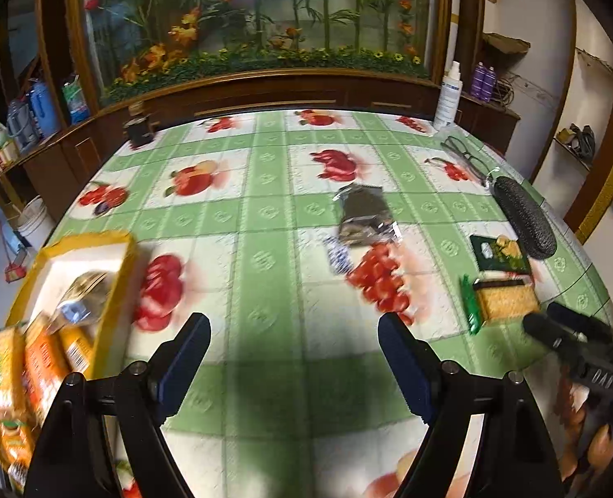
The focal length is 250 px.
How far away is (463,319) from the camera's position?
19.6 centimetres

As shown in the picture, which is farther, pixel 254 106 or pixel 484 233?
pixel 254 106

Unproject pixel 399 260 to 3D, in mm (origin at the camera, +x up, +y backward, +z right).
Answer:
(-11, -239, 92)

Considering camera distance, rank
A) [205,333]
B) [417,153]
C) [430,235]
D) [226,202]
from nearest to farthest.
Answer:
1. [205,333]
2. [430,235]
3. [226,202]
4. [417,153]

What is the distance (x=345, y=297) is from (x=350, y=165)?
0.704 feet

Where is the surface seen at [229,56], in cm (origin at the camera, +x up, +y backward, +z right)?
(89.2, -88.6, -34.4)

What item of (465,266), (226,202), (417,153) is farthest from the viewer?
(417,153)

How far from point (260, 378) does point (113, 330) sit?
12.3 cm

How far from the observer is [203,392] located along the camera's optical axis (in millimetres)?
155

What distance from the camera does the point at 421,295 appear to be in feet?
0.697

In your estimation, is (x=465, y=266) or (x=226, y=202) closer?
(x=465, y=266)

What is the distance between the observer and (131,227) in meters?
0.262

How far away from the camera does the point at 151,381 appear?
0.061 m

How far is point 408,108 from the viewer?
3.645 feet

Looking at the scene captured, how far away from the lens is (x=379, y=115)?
493 mm

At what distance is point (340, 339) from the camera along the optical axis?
0.188 m

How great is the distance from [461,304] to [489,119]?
55.18 inches

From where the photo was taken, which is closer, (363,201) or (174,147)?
(363,201)

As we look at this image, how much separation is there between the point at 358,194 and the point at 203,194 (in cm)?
19.3

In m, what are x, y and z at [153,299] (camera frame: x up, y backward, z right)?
(-0.048, -0.203, -0.142)

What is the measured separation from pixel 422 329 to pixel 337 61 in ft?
4.012

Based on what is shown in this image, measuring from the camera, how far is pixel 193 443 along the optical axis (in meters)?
0.128

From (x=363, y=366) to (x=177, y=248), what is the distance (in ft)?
0.695
